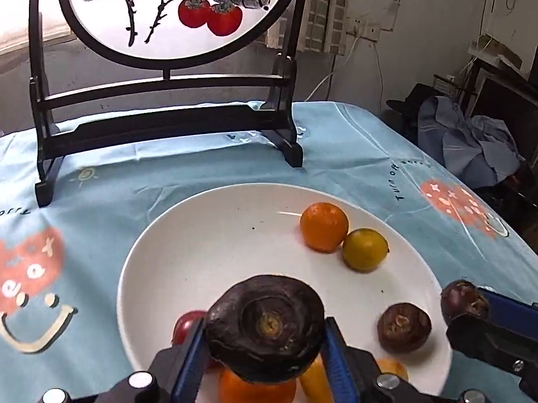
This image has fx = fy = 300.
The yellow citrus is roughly 42 mm across.
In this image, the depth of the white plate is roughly 263 mm.
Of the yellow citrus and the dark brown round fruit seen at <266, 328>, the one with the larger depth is the yellow citrus.
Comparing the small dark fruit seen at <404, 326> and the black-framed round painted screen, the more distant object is the black-framed round painted screen.
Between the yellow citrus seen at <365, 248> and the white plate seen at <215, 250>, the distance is 132 mm.
